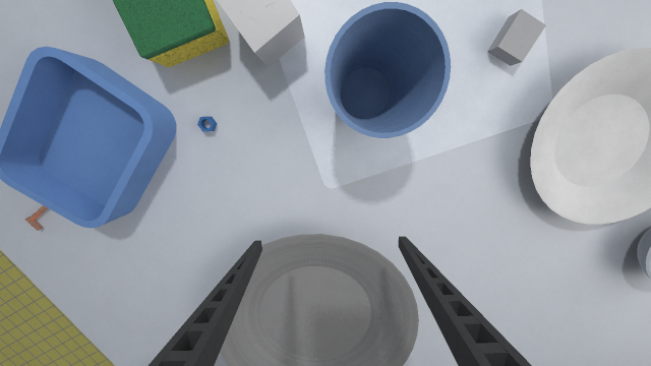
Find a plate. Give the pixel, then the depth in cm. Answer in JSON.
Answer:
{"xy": [322, 307], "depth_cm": 25.3}

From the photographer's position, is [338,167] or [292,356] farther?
[292,356]

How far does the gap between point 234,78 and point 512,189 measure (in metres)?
0.281

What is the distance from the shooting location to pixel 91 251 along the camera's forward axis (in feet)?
0.793

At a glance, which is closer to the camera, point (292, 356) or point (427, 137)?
point (427, 137)

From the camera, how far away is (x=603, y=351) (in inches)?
10.70

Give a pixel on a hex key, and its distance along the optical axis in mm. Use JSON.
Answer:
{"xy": [34, 217], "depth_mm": 228}

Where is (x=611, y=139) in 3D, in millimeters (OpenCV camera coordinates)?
(261, -39, 210)

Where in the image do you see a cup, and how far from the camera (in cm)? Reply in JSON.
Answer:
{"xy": [388, 69], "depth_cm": 18.5}

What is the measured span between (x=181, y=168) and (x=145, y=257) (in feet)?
0.357

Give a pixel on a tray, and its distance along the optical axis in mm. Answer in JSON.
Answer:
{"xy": [81, 137], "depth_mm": 211}

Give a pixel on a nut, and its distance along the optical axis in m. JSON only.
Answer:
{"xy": [202, 125], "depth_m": 0.208}

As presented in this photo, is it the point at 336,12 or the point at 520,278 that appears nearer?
the point at 336,12

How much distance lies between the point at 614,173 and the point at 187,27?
1.276ft

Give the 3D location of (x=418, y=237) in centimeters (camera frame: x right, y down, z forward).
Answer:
(9.6, 5.6, 23.8)

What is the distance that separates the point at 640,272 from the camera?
247 mm

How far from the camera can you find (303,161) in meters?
0.219

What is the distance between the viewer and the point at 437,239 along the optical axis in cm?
23.8

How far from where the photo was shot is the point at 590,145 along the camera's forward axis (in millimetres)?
211

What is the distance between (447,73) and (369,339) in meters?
0.272

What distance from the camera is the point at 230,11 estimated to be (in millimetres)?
155

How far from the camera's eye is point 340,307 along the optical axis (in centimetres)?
25.3

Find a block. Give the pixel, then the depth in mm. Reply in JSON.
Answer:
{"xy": [265, 25], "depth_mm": 157}
